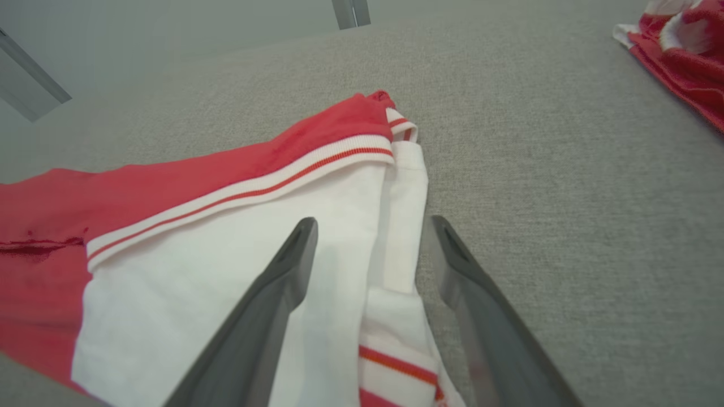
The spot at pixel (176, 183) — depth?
Somewhere near 0.18m.
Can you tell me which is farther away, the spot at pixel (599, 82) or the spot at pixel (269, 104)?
That's the spot at pixel (269, 104).
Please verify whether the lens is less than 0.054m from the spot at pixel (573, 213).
No.
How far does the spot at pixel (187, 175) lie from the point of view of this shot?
About 0.18m from the camera.
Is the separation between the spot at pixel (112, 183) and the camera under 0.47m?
Yes.
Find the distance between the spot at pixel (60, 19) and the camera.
I'd estimate 0.67m.
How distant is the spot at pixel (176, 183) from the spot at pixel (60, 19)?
It's about 0.96m.
